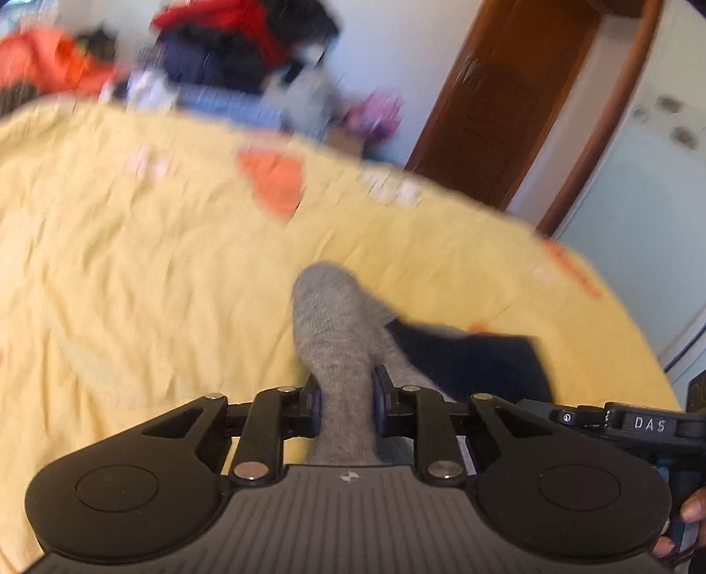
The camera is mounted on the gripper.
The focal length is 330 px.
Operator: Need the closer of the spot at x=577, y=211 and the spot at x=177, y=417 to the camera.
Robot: The spot at x=177, y=417.
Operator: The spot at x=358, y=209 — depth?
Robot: 38.7 cm.
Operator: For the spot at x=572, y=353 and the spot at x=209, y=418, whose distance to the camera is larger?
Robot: The spot at x=572, y=353.
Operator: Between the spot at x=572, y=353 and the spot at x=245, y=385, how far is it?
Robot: 37.4 cm.
